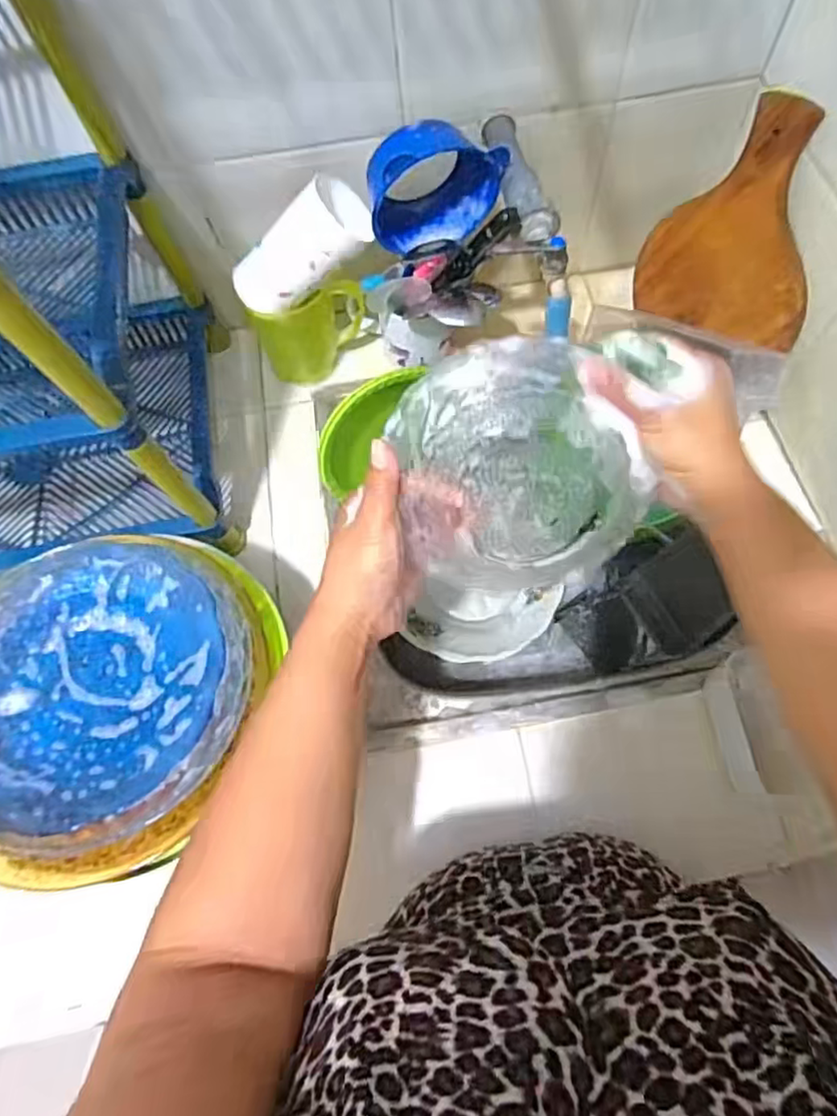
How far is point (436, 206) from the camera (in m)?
0.538
